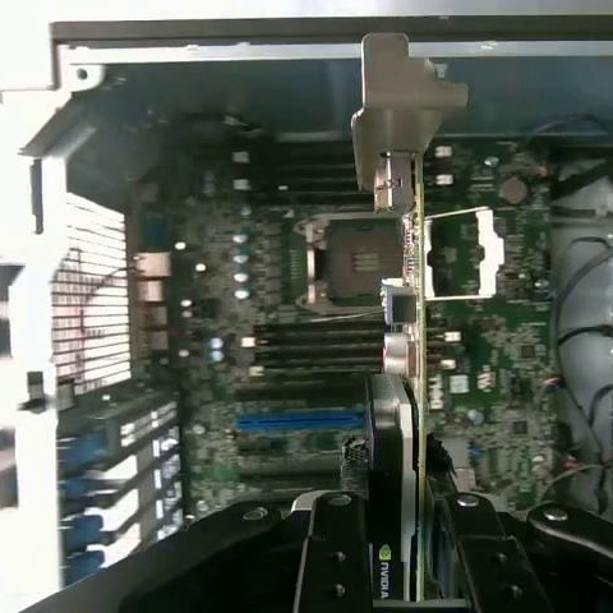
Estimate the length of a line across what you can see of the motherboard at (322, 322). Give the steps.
Actual size: about 28.5 cm
Opposite edges: (168, 326), (547, 318)
Size in pixels = sqrt((547 - 168)^2 + (326 - 318)^2) = 379 px
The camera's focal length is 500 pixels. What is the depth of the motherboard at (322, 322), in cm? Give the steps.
Distance = focal length * actual size / size in pixels = 500 * 28.5 / 379 = 37.6 cm
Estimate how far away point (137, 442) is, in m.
0.301
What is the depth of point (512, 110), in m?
0.328
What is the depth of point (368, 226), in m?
0.380
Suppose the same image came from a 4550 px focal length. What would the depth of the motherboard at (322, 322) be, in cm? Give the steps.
Distance = focal length * actual size / size in pixels = 4550 * 28.5 / 379 = 342.2 cm
